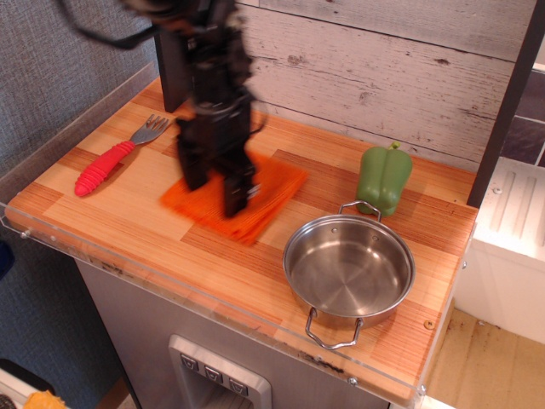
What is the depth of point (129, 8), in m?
0.324
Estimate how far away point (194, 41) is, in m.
0.376
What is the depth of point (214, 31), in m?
0.346
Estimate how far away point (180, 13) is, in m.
0.300
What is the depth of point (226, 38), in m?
0.368
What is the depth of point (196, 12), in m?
0.302
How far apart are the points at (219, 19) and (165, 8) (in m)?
0.059
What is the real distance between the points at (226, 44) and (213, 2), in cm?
3.7
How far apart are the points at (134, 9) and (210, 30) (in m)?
0.050
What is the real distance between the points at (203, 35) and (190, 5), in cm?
4.4
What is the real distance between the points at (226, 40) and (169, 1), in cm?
8.1
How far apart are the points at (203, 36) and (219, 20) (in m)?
0.015
